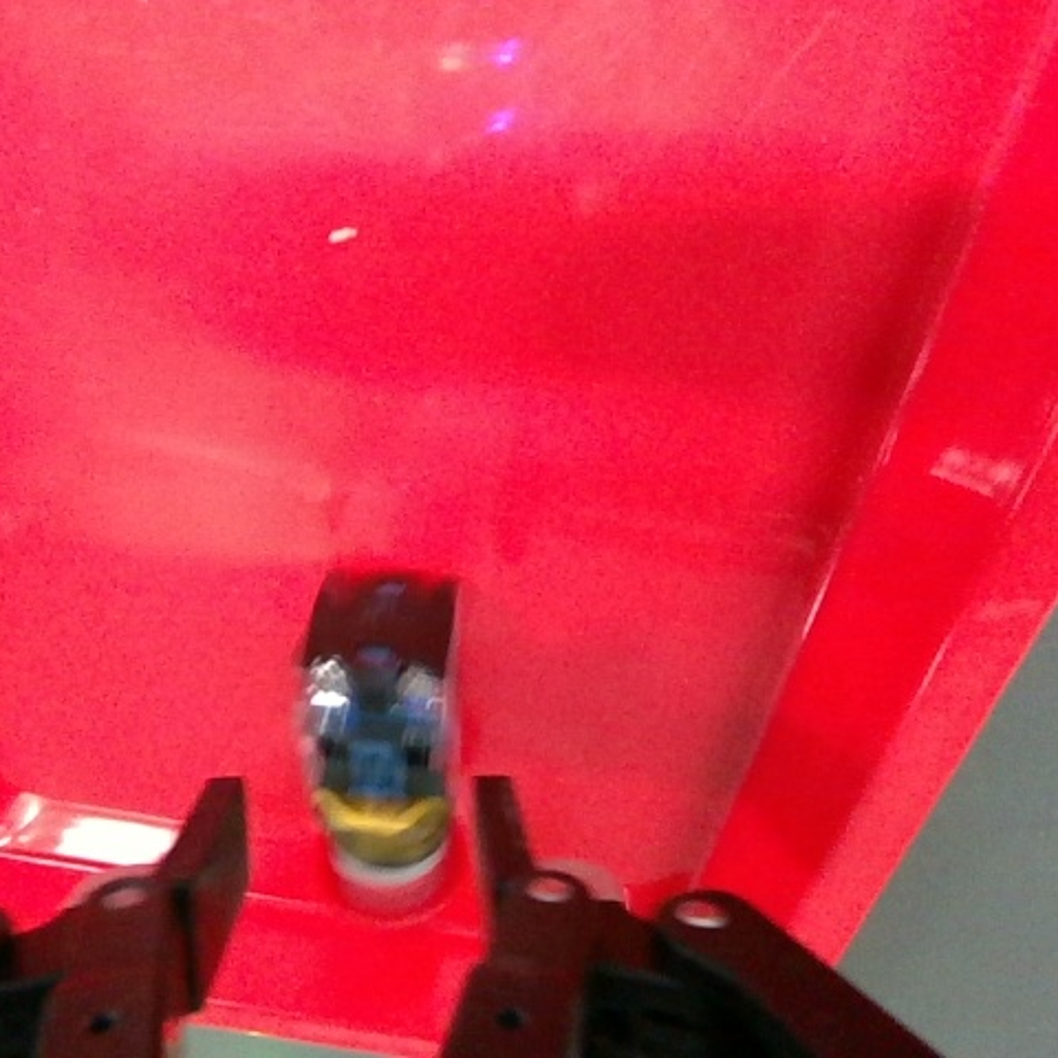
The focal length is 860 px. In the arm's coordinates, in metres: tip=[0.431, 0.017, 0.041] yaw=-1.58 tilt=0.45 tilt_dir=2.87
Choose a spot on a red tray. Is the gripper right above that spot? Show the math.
Red tray: pixel (366, 329)
Spot straight below the gripper: (366, 835)
Error right in the image ~ -0.002 m
Error up in the image ~ 0.091 m
Image right, in the arm's axes = (cos(yaw), sin(yaw)) = (cos(-1.58), sin(-1.58)) = (-0.009, -1.000)
Image up, in the arm's axes = (-sin(yaw), cos(yaw)) = (1.000, -0.009)
Move = error right * image right + error up * image up = -0.002 * (-0.009, -1.000) + 0.091 * (1.000, -0.009) = (0.091, 0.001) m
Goal = tip + move = (0.431, 0.017) + (0.091, 0.001) = (0.522, 0.018) m
Distance to move = sqrt(0.091**2 + 0.001**2) = 0.091 m
Lined up (within 0.02 m)? 0.091 >= 0.02, so no
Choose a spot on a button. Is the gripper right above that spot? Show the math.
Button: pixel (384, 728)
Spot straight below the gripper: (366, 835)
Error right in the image ~ 0.005 m
Error up in the image ~ 0.028 m
Image right, in the arm's axes = (cos(yaw), sin(yaw)) = (cos(-1.58), sin(-1.58)) = (-0.009, -1.000)
Image up, in the arm's axes = (-sin(yaw), cos(yaw)) = (1.000, -0.009)
Move = error right * image right + error up * image up = 0.005 * (-0.009, -1.000) + 0.028 * (1.000, -0.009) = (0.028, -0.005) m
Goal = tip + move = (0.431, 0.017) + (0.028, -0.005) = (0.459, 0.012) m
Distance to move = sqrt(0.028**2 + (-0.005)**2) = 0.028 m
Lined up (within 0.02 m)? 0.028 >= 0.02, so no
